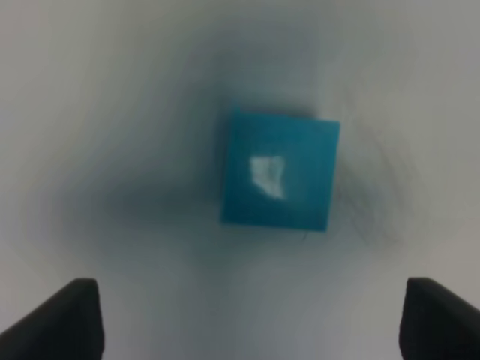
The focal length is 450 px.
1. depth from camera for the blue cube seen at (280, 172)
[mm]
approximately 182 millimeters
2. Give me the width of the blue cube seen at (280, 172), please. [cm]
approximately 4.3 centimeters
